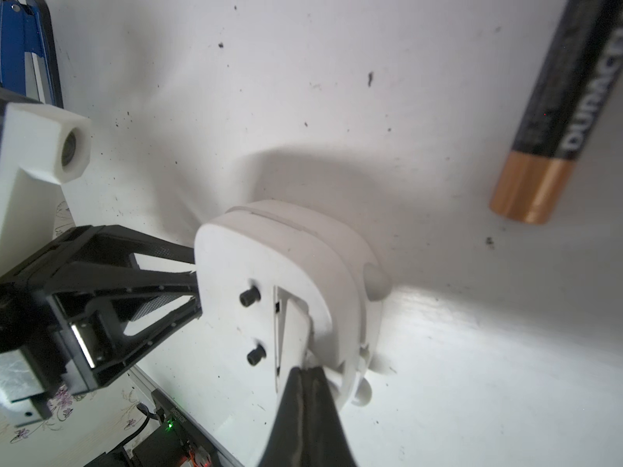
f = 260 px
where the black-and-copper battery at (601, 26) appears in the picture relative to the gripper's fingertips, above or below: Above
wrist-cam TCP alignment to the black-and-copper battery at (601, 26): Right by 6cm, up by 10cm
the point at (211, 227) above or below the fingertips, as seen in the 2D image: Above
